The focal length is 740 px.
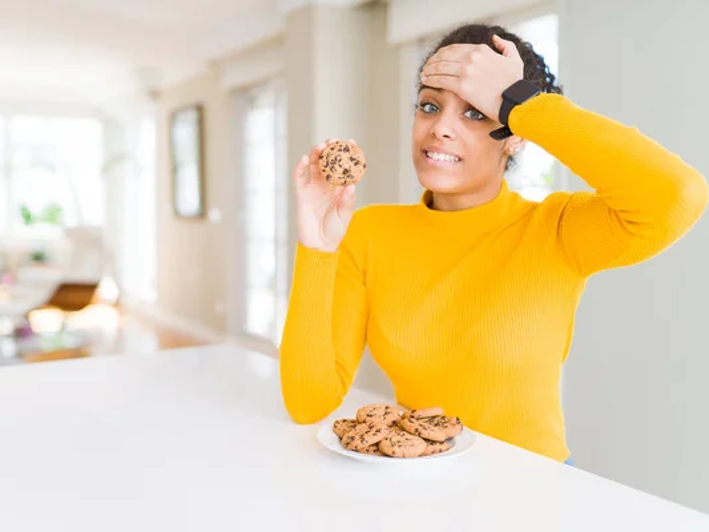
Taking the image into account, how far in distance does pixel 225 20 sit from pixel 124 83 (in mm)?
3032

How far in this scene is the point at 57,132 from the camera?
9.57 meters

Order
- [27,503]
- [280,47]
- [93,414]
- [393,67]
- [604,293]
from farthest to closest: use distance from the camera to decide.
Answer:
[280,47], [393,67], [604,293], [93,414], [27,503]

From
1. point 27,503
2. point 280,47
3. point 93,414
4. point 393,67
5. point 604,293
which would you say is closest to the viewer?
point 27,503

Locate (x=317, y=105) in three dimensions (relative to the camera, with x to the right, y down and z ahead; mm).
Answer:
(-223, -958, 4444)

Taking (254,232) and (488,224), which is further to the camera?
(254,232)

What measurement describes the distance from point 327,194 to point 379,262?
193mm

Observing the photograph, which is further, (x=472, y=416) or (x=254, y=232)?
(x=254, y=232)

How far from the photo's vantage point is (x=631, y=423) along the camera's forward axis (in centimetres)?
276

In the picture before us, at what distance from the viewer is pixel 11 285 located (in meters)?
6.94

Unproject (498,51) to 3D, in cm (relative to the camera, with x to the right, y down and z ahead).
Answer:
(24, -35, 122)

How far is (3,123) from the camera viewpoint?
30.1ft

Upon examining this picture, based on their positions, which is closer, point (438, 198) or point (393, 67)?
point (438, 198)

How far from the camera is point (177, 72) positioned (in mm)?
7242

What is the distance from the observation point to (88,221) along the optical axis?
32.3 feet

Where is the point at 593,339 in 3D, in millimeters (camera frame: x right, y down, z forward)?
(938, 289, 2918)

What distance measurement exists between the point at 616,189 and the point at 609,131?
8cm

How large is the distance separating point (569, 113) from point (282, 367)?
59cm

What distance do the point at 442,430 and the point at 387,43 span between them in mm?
3568

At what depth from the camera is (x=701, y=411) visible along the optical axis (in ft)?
8.19

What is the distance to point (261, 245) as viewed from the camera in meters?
6.13

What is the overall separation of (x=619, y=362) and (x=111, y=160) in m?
7.61

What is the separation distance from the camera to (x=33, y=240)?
914cm
